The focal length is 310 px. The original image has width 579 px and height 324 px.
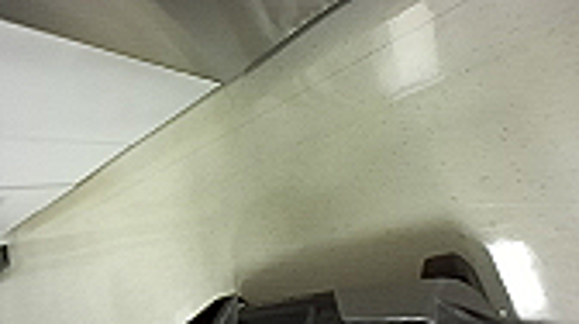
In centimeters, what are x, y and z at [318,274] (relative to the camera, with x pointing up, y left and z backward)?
(-28.1, -7.5, -77.9)

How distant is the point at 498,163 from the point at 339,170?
1.052ft

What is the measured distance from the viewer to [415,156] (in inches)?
26.22

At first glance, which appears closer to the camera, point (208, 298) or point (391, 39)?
point (391, 39)

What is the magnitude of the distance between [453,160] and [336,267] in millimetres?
361

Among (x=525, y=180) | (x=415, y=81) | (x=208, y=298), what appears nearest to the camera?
(x=525, y=180)

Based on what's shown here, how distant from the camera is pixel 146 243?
124.3cm

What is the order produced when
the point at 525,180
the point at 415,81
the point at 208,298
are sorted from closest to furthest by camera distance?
the point at 525,180, the point at 415,81, the point at 208,298

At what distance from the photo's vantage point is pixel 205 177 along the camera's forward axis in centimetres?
103.7

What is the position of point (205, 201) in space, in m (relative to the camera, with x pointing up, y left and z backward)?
(-0.132, 0.278, -1.035)

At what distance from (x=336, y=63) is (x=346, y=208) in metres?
0.351

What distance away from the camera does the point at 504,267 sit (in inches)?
22.10

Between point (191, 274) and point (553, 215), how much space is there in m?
1.002

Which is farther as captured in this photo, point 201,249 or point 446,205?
point 201,249

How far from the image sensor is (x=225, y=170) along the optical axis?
0.977 meters

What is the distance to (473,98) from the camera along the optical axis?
24.12 inches

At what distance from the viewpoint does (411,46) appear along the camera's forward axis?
0.669 meters

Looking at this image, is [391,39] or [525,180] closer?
[525,180]

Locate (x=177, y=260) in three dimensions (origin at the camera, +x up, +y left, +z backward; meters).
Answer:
(-0.355, 0.401, -1.122)

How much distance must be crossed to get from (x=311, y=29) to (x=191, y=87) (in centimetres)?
34.4

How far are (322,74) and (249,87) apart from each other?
0.243m

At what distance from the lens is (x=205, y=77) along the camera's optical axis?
78.1 cm

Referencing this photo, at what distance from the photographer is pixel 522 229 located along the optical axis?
553 millimetres
